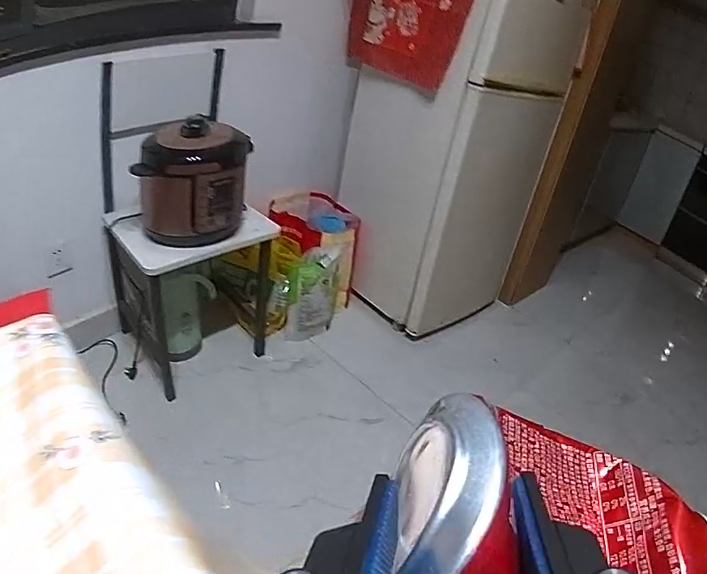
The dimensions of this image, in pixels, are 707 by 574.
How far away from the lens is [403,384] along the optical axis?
148.6cm

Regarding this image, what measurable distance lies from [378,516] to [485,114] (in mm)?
1318

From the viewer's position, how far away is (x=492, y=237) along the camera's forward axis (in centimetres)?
163.7

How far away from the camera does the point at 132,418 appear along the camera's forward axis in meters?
1.25

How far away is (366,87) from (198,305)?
0.84 meters

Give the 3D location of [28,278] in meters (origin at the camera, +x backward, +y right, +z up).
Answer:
(-1.232, -0.954, 0.066)

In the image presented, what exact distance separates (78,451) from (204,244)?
0.91 m

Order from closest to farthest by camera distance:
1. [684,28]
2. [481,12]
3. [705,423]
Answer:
[481,12] < [705,423] < [684,28]

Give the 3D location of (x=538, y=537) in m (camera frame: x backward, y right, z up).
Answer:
(-0.082, 0.034, -0.048)

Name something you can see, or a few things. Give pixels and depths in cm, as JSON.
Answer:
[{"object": "crushed red drink can", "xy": [584, 505], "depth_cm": 11.7}]

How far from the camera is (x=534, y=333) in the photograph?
179.6 cm

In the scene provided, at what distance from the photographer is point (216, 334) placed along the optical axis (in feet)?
5.17

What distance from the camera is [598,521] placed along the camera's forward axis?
0.367ft

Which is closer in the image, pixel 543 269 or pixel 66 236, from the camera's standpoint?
pixel 66 236

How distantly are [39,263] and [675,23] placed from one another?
3.63 meters

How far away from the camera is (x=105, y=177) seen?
1.28 m

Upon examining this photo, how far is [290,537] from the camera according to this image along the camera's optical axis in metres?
1.02
